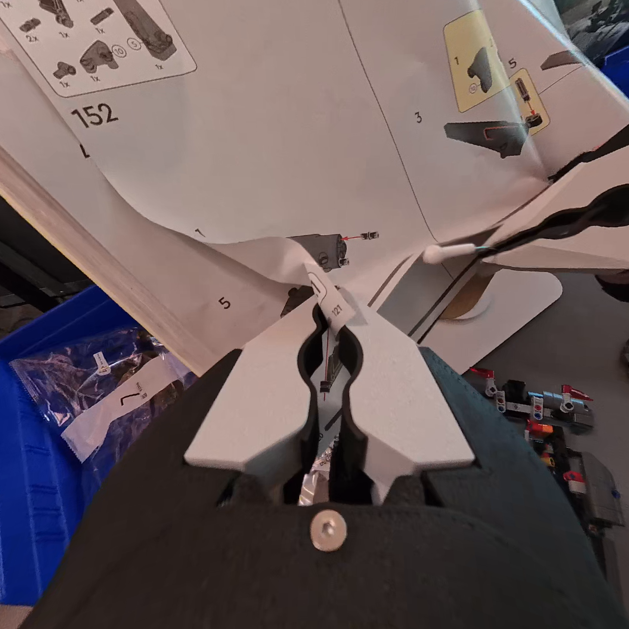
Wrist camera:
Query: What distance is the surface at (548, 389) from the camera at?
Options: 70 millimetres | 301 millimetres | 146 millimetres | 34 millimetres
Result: 301 millimetres
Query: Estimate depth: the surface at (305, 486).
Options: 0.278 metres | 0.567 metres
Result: 0.278 metres
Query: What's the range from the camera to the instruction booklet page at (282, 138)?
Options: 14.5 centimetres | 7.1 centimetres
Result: 14.5 centimetres
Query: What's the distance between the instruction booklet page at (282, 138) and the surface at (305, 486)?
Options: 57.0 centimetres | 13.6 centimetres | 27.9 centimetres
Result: 27.9 centimetres
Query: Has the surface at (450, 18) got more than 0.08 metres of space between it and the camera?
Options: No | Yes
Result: Yes
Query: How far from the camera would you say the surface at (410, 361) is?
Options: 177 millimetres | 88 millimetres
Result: 88 millimetres
